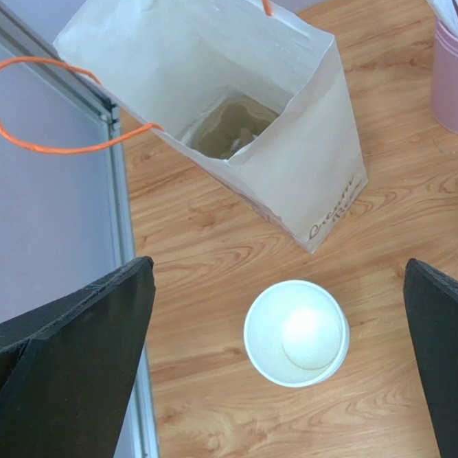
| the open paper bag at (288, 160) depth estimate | 34.3cm. |
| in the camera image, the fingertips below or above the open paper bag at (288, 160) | Below. |
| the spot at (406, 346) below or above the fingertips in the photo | Below. |
